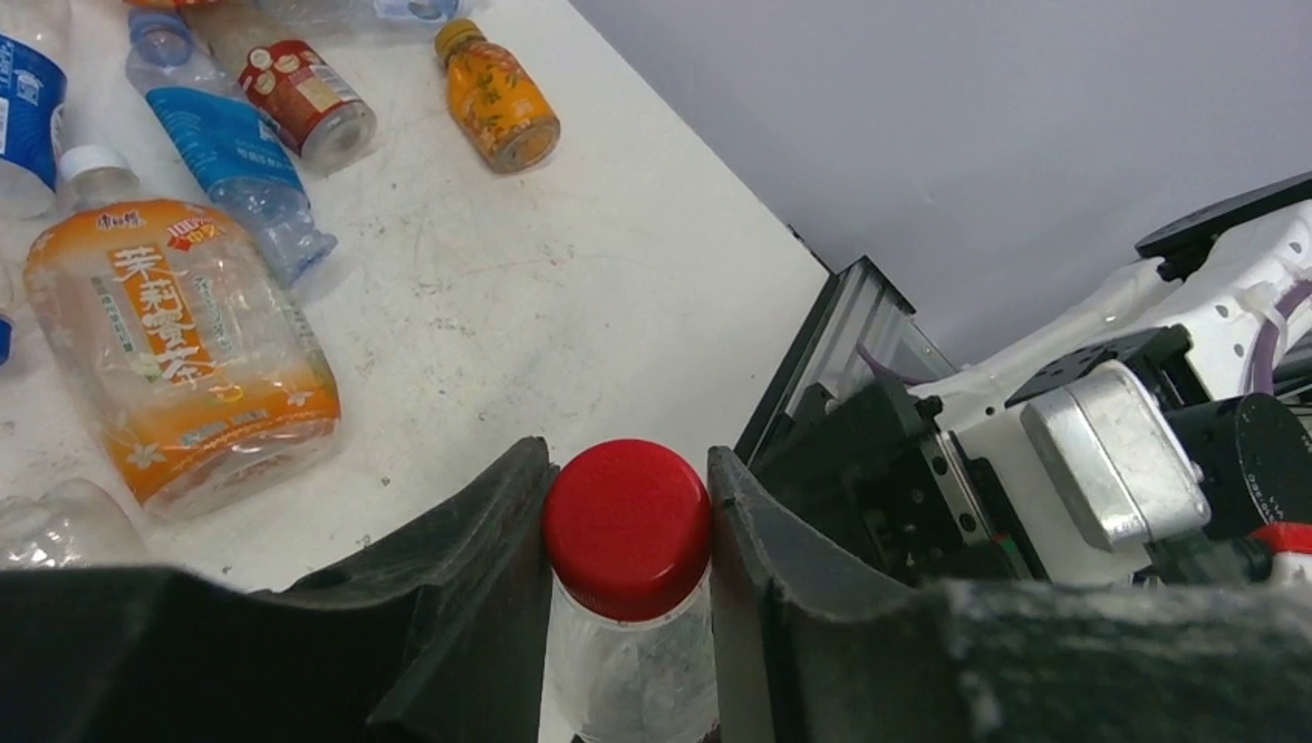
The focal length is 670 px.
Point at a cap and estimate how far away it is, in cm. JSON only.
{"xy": [625, 517], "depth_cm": 11.8}
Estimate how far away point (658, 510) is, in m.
0.118
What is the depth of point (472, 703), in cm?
8.1
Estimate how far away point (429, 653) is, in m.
0.066
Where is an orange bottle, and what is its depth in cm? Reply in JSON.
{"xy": [503, 112], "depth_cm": 50.2}
